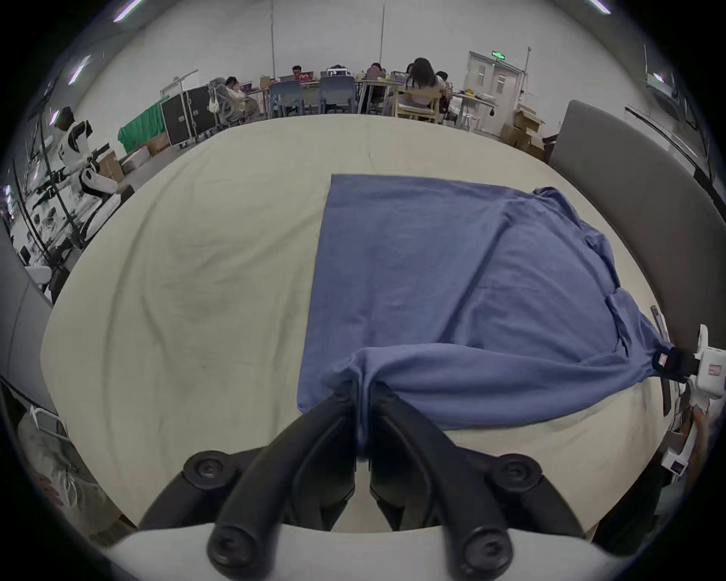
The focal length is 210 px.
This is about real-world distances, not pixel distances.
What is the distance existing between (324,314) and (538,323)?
0.237 m

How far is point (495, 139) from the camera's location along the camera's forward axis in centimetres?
381.0

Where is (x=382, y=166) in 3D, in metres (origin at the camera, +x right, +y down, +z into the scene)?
(0.040, -0.266, 0.408)

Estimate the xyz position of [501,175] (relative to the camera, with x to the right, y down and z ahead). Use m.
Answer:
(0.398, -0.335, 0.477)

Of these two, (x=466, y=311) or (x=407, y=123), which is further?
(x=407, y=123)

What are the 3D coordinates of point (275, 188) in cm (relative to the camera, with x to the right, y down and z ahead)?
(-15.9, -18.6, 33.8)

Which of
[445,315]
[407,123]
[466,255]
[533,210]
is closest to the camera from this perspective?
[445,315]

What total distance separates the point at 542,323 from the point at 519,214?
0.816ft

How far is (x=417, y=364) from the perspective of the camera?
15.4 cm

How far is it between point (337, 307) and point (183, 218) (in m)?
0.357

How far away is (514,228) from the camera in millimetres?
300

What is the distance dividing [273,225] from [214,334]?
0.551ft

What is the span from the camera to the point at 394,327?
0.624 feet

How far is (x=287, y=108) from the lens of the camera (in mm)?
2820

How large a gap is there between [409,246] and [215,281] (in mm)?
238

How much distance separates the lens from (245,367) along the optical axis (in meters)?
0.163

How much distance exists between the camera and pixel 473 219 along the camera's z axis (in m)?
0.294

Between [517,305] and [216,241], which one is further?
[216,241]

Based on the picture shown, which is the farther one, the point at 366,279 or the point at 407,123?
the point at 407,123

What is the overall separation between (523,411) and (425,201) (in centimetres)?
31.3

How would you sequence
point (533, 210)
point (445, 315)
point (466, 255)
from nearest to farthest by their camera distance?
1. point (445, 315)
2. point (466, 255)
3. point (533, 210)

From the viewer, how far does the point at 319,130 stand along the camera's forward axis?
2.039ft

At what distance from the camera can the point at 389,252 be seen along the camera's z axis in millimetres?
247
